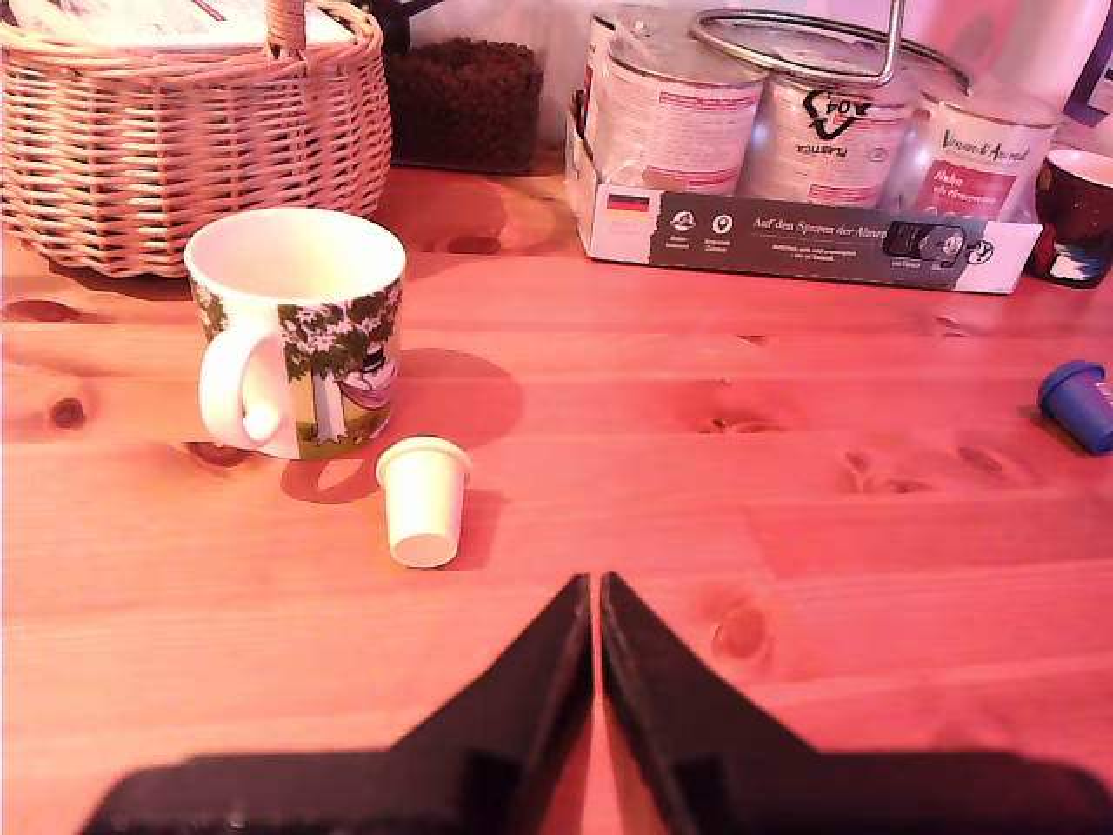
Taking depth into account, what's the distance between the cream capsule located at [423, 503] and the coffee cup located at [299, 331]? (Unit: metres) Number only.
0.078
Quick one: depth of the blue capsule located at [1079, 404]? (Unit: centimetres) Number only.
41.6
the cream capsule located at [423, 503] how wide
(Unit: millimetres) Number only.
27
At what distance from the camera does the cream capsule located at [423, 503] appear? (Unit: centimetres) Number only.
28.5
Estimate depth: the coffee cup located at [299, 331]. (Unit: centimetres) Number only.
28.7
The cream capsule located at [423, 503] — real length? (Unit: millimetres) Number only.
49
